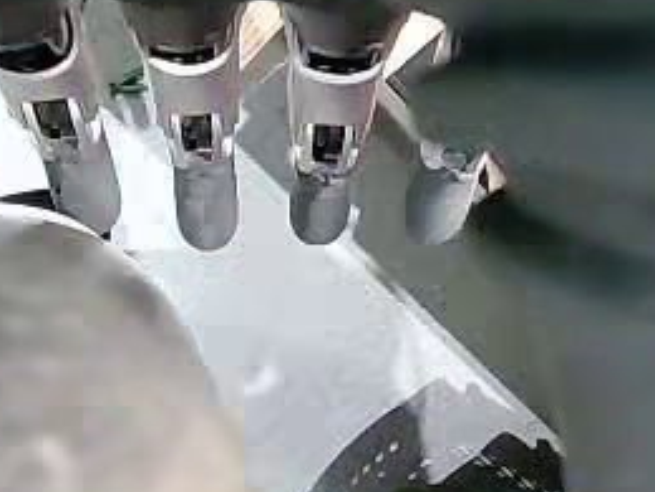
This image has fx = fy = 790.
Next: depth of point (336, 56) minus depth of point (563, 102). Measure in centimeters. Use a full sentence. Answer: Along the depth axis, point (336, 56) lies beyond point (563, 102) by 9.8 cm.
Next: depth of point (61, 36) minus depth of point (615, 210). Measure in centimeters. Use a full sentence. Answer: Along the depth axis, point (61, 36) lies beyond point (615, 210) by 8.7 cm.
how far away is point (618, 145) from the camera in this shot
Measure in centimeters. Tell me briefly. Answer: The range from the camera to point (618, 145) is 7.8 cm.
